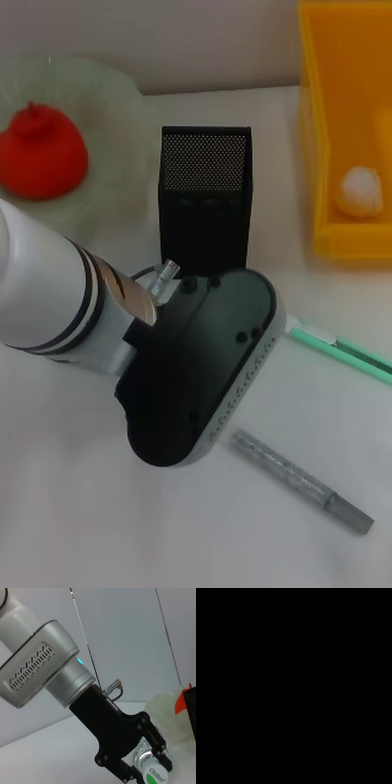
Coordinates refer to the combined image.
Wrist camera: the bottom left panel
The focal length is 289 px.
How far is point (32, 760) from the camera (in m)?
0.676
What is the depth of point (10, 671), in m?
0.329
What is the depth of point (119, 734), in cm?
35.9
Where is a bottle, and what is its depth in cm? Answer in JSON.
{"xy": [156, 776], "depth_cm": 37.9}
